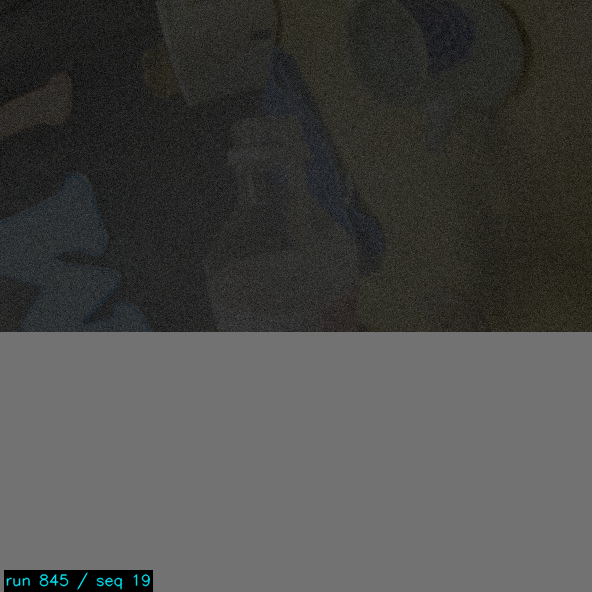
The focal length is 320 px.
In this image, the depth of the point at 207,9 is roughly 351 mm.
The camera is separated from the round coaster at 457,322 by 218 mm.
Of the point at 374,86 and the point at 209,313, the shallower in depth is the point at 374,86.
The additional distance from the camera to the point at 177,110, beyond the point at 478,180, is 343 mm.
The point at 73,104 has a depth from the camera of 490 mm.
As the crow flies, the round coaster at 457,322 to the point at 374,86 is 247 mm.
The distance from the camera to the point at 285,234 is 95 mm.
